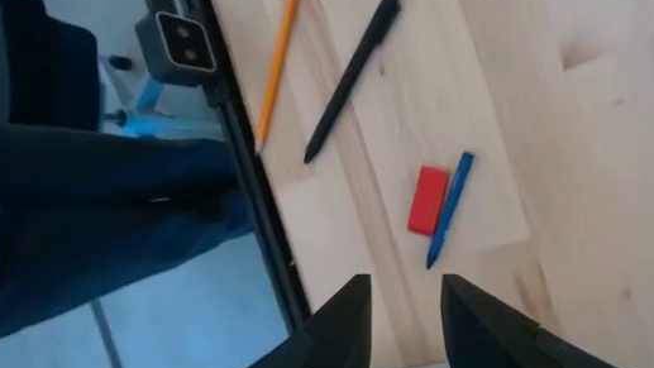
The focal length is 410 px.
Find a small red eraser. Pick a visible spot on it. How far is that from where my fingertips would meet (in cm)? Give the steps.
Where the fingertips would meet: pixel (413, 287), depth ≈ 10.9 cm
Small red eraser: pixel (431, 185), depth ≈ 28.8 cm
Forward = object depth - fingertip depth = 28.8 - 10.9 = 17.9 cm
Right of the fingertips ≈ 3.0 cm
Down from the fingertips ≈ -4.1 cm
Distance = √(forward² + right² + down²) = √(17.9² + 3.0² + (-4.1)²) = 18.6 cm
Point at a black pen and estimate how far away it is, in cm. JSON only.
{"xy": [387, 10], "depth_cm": 27.8}
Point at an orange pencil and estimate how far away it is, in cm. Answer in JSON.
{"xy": [282, 39], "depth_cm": 31.7}
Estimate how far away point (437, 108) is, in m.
0.282
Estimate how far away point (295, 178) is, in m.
0.337
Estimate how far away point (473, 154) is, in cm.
27.6
